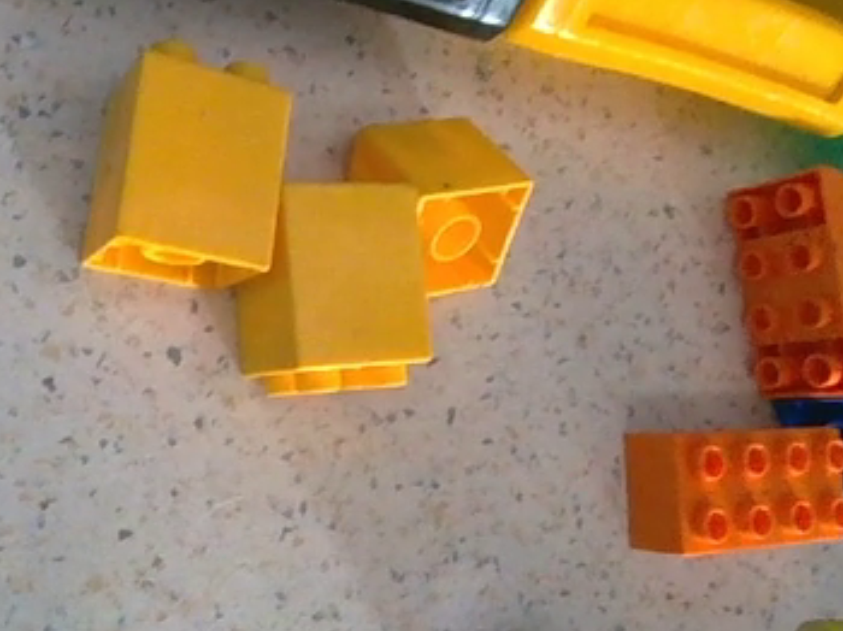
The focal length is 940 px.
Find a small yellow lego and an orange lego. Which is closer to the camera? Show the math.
Small yellow lego: pixel (193, 140), depth ≈ 18.1 cm
Orange lego: pixel (709, 492), depth ≈ 24.3 cm
Compare the depths: 18.1 < 24.3
Answer: small yellow lego
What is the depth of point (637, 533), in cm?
25.2
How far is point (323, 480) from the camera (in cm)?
22.0
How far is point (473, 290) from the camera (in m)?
0.24
